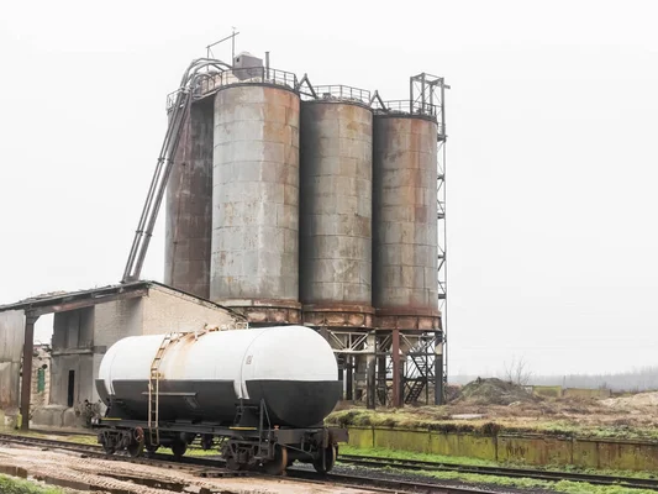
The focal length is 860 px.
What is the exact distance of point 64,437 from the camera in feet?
104

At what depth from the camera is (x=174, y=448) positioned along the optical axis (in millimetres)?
22873

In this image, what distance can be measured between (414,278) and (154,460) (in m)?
28.3

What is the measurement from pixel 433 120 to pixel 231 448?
35.4 m

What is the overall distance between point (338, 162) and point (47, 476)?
30.4 meters

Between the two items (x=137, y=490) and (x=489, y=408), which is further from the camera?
(x=489, y=408)

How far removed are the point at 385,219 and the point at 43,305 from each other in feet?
68.2

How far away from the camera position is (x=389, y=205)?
4922 centimetres

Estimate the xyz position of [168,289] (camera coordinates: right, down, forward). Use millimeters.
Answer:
(-6544, 1736, 35260)

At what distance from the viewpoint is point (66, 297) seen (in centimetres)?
3433

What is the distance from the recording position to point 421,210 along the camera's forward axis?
49383 mm

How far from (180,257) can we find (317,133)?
10.4m

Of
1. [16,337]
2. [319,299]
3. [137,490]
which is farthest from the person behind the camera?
[319,299]

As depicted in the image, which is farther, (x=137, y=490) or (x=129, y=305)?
(x=129, y=305)

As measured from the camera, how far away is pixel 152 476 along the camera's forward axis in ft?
60.9

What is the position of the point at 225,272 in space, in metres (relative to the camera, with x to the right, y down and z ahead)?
(-5.17, 1.26, 43.06)

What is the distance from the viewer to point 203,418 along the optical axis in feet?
69.2

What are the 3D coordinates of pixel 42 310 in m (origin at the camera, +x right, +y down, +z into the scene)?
(-11.61, 2.58, 35.10)

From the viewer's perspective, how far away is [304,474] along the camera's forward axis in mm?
19773

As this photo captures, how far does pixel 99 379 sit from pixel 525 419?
15.3m

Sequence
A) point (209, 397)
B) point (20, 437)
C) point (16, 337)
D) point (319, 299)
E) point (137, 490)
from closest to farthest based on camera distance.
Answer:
1. point (137, 490)
2. point (209, 397)
3. point (20, 437)
4. point (16, 337)
5. point (319, 299)

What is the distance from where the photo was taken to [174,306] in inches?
1392

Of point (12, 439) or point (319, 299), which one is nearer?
point (12, 439)
